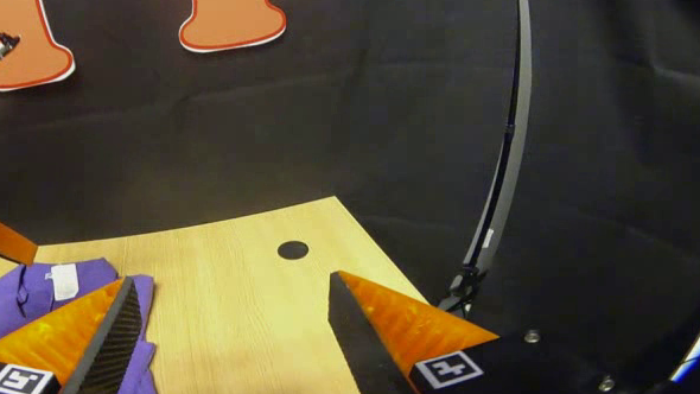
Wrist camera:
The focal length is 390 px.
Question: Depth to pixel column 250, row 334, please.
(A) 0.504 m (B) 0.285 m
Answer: A

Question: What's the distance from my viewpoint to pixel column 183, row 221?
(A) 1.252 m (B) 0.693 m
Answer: B

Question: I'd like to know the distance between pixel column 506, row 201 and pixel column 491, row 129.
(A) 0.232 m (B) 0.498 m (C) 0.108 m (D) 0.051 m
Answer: A

